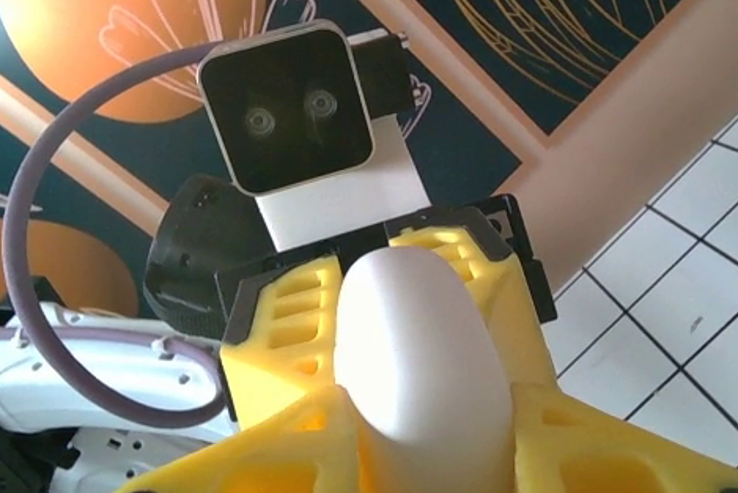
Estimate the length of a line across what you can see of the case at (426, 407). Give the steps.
Physical size ≈ 2.0 cm
Endpoints: (361, 421), (511, 390)
Size in pixels = √((511 − 361)² + (421 − 390)²) = 153 px
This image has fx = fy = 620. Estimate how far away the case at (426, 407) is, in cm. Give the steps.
Distance from the camera = focal length × physical size ÷ size in pixels = 620 × 2.0 ÷ 153 = 8.1 cm
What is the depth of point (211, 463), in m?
0.070
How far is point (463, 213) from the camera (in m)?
0.168
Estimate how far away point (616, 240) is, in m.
0.701
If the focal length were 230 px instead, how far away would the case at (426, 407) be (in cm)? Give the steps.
Distance from the camera = focal length × physical size ÷ size in pixels = 230 × 2.0 ÷ 153 = 3.0 cm
